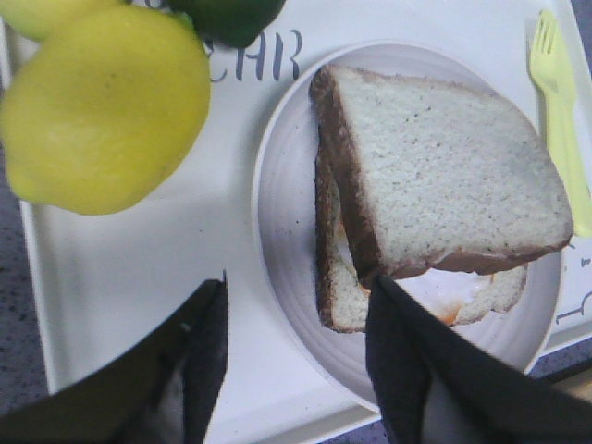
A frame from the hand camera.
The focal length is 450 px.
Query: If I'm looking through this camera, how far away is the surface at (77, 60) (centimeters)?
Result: 15.4 centimeters
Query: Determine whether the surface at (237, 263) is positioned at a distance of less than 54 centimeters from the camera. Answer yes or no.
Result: yes
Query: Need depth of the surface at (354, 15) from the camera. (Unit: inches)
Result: 11.1 inches
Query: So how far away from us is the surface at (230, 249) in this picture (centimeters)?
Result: 22.5 centimeters
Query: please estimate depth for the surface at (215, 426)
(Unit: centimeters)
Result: 20.5 centimeters
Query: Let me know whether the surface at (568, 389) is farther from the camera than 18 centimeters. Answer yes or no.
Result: yes
